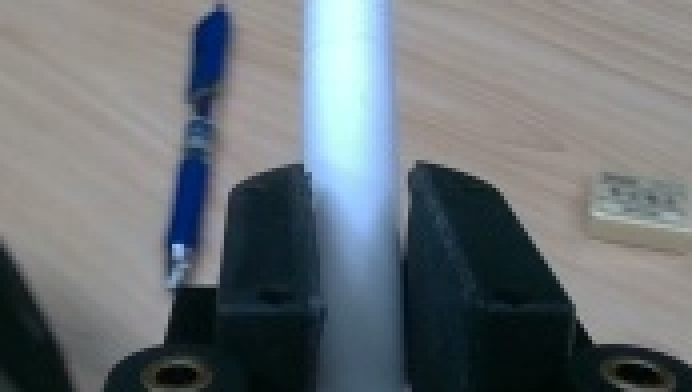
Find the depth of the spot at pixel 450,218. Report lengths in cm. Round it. About 9 cm.
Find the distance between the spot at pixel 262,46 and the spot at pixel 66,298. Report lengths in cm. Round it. About 14 cm.
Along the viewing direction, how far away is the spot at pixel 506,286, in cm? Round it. About 7 cm.
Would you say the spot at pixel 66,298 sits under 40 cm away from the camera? Yes.
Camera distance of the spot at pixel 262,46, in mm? About 368 mm.
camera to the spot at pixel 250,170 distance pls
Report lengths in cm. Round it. About 32 cm.
